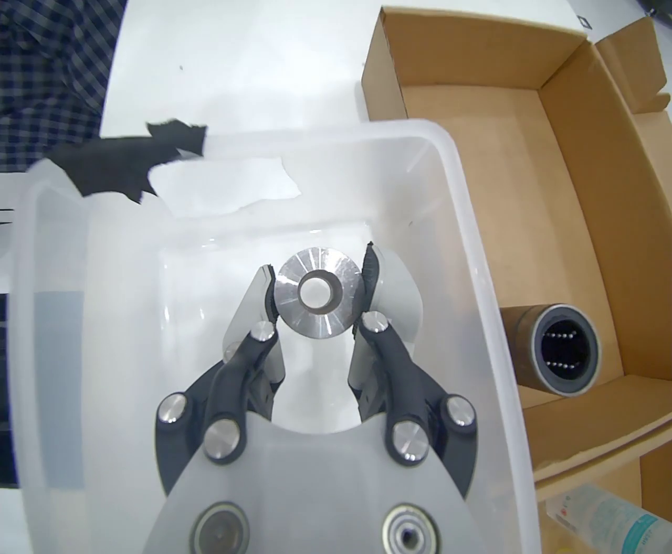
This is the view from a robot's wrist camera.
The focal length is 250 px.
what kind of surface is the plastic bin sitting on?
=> it's sitting on a white tabletop.
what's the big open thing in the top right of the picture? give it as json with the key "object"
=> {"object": "cardboard box"}
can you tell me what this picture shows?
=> a two-fingered gripper holds a round metal part with a hole in it over a clear plastic bin, with an open cardboard box and a cylindrical bearing-like part off to the right.
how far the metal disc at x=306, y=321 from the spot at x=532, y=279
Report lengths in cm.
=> The vector from the metal disc at x=306, y=321 to the spot at x=532, y=279 has a length of 21.3 cm.
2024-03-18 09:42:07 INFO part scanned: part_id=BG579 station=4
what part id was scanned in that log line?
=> the part id is BG579.
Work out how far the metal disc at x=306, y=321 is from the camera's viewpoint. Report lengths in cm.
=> The metal disc at x=306, y=321 appears at a camera distance of 10.6 cm.
